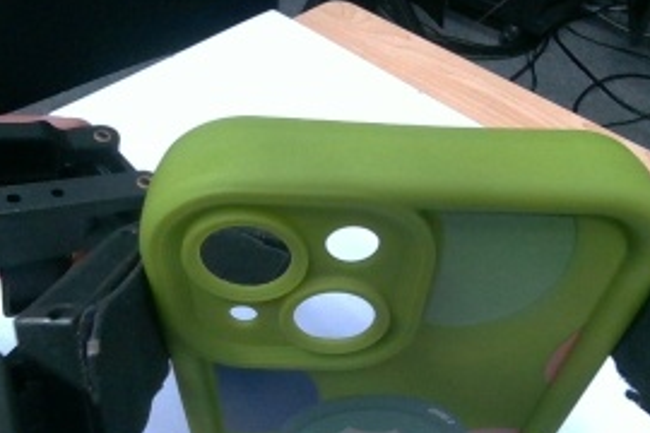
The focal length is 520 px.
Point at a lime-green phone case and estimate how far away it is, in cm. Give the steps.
Pixel: (403, 270)
Opposite edges: (160, 311), (634, 311)
Apparent size = 634 − 160 = 474 px
Real size ≈ 7.0 cm
Distance from the camera = focal length × real size ÷ apparent size = 520 × 7.0 ÷ 474 = 7.7 cm
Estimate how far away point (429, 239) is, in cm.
7.0
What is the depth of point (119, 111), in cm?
43.6
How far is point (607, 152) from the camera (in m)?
0.071
